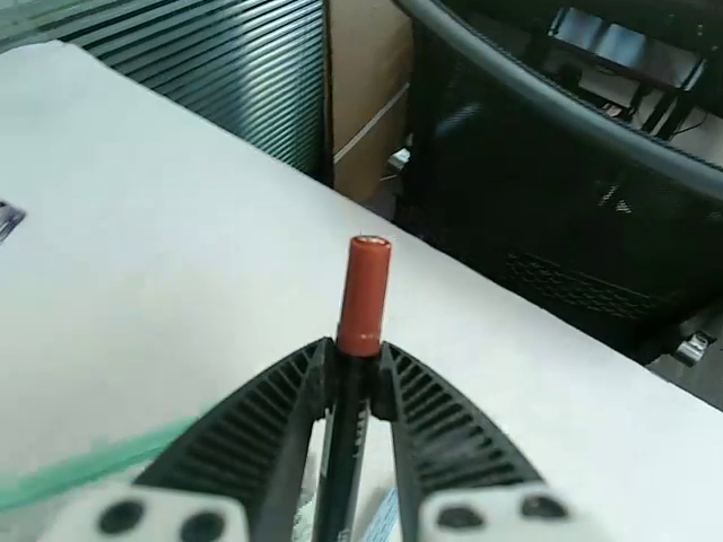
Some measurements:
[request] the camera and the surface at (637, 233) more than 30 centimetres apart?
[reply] yep
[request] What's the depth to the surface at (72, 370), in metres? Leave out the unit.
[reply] 0.403
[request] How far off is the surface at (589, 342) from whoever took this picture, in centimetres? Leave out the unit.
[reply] 50.5
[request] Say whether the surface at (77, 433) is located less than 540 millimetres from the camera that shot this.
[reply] yep
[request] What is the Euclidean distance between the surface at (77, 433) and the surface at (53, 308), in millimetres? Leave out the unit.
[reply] 116
